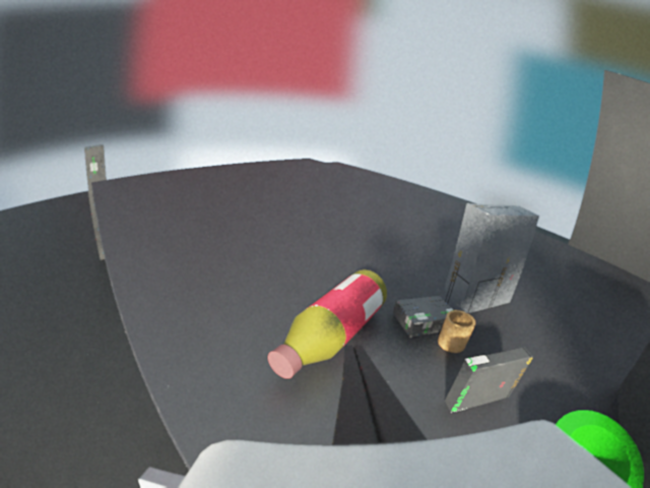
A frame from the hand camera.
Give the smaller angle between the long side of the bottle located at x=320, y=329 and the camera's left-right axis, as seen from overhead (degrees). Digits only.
56
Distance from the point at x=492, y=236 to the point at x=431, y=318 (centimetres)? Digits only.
13
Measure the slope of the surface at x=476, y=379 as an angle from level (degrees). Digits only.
90
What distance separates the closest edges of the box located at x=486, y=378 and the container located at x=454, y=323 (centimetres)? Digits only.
7
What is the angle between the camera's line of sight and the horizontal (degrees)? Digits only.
24
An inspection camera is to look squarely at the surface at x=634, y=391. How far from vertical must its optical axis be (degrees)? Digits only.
90
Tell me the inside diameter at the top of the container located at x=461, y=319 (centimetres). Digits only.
3
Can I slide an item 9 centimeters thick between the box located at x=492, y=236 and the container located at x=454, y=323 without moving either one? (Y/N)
N
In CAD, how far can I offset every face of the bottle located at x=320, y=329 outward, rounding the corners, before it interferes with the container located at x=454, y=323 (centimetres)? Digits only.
8
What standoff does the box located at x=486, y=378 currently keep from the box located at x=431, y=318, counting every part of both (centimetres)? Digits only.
10
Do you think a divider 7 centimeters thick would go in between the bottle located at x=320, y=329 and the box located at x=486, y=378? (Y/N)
Y
